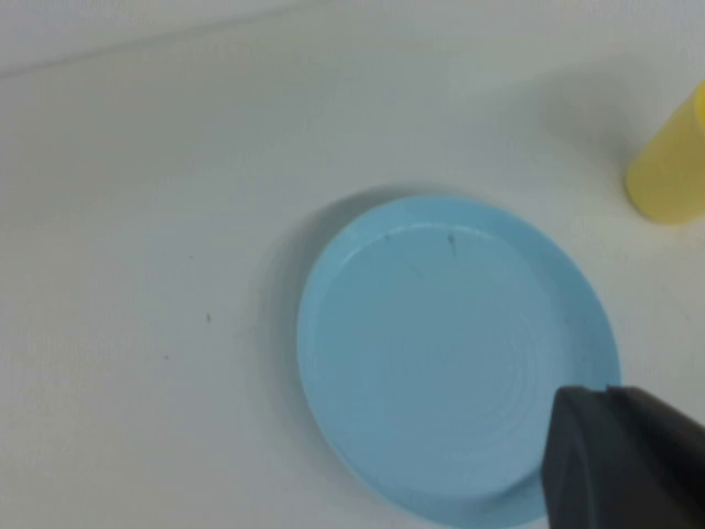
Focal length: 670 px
Find the depth of the spot at (17,421). Round it.
Estimated at 34 centimetres.

Could you estimate how far the spot at (687,152) is from the camera? Round it.
44 centimetres from the camera.

Is the spot at (49,376) more in the foreground than the spot at (225,73)?
yes

